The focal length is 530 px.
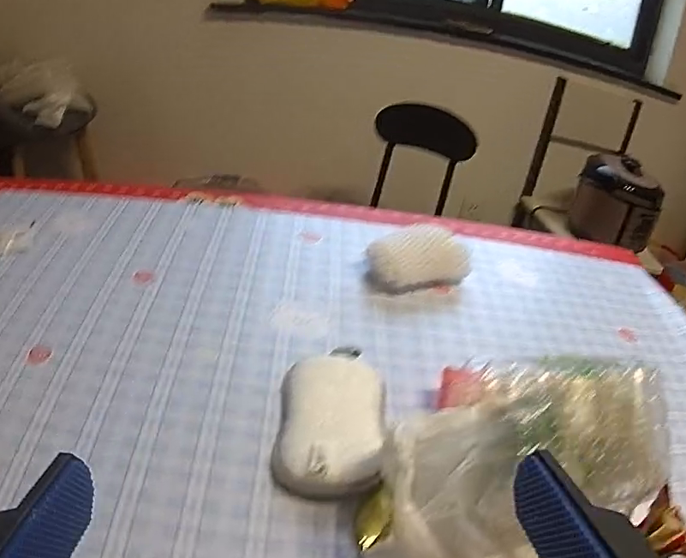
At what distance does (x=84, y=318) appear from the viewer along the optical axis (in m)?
0.509

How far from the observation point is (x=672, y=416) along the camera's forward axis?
1.687 ft

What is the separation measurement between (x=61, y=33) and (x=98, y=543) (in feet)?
4.408

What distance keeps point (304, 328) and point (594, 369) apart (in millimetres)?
306

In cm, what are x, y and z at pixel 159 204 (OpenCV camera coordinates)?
(-26.1, -10.9, 72.0)

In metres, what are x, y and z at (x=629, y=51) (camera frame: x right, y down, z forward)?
(1.064, -0.847, 1.605)

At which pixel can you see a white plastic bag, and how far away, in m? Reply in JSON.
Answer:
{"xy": [455, 534], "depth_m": 0.298}

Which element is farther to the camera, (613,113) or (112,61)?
(613,113)

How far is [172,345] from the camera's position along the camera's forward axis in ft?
1.642

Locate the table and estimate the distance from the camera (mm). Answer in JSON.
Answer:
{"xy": [152, 363], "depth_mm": 477}

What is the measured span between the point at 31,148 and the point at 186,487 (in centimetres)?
117.2

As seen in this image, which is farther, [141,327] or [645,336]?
[645,336]

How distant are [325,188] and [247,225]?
0.923m

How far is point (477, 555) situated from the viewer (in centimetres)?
28.9

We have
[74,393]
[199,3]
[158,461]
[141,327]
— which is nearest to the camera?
[158,461]

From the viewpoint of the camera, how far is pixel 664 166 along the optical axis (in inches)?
67.55

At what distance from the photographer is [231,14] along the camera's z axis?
4.094ft

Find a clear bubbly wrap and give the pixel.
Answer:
[597, 423]

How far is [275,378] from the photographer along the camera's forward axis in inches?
19.24

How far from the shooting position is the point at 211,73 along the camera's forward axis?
1.330 m
